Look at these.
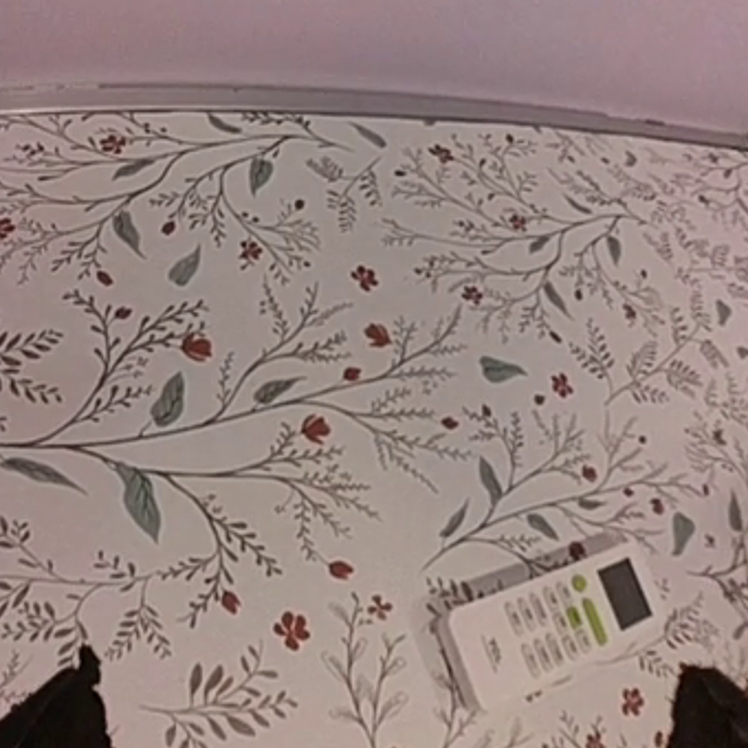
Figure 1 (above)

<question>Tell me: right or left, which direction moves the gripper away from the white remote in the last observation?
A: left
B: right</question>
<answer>A</answer>
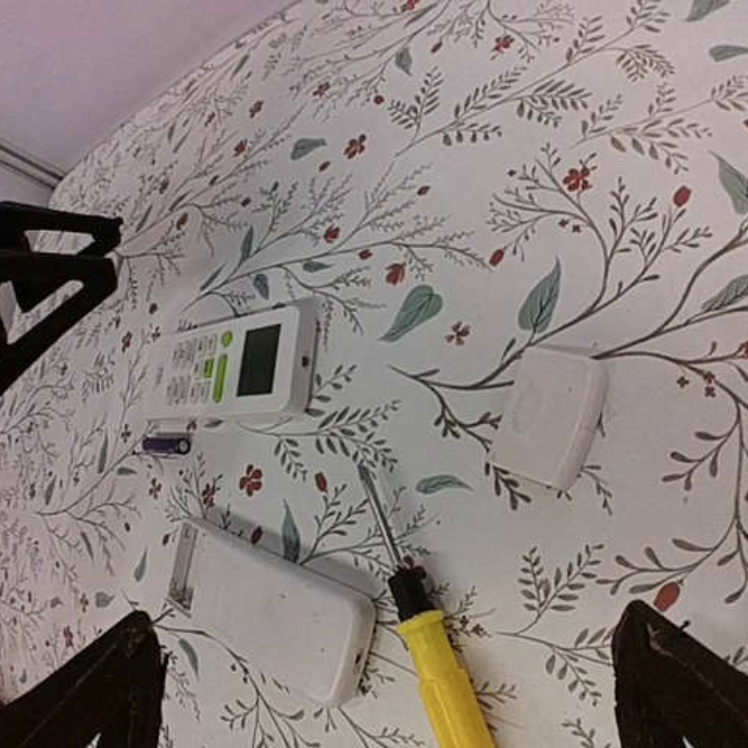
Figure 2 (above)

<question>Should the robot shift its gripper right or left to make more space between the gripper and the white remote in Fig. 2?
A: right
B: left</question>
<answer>A</answer>
